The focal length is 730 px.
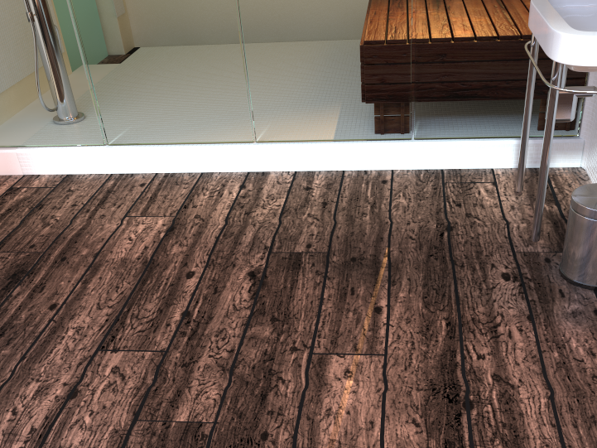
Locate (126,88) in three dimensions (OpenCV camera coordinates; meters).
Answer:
(-0.74, -0.58, 3.20)

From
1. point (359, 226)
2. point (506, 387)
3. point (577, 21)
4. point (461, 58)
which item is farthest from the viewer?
point (461, 58)

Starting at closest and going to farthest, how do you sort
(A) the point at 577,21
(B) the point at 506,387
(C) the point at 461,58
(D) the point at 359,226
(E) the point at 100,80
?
(B) the point at 506,387 < (A) the point at 577,21 < (D) the point at 359,226 < (C) the point at 461,58 < (E) the point at 100,80

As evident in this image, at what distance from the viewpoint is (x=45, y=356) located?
2.16 m

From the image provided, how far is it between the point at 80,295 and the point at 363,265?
96 cm

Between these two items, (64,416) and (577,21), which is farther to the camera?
(577,21)

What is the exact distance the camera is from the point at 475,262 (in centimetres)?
246

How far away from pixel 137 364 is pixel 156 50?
1.51m

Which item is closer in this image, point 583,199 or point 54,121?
point 583,199

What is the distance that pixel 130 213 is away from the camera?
300 centimetres

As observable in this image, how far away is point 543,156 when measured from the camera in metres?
2.32

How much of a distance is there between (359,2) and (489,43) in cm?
54

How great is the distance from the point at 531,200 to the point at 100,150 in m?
1.88

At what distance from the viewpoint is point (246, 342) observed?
2.15 m

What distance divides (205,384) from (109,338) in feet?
1.31

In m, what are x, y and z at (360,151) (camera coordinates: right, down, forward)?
(0.27, -0.31, 3.19)

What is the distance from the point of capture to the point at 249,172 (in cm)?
330

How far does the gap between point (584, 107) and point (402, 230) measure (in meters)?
0.97

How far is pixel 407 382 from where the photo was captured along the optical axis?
1.94m

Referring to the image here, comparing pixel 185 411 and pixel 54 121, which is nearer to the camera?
pixel 185 411

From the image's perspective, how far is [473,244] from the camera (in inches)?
101

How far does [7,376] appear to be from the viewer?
2.09 metres

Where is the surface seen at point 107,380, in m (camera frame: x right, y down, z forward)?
(-0.54, 0.44, 2.04)
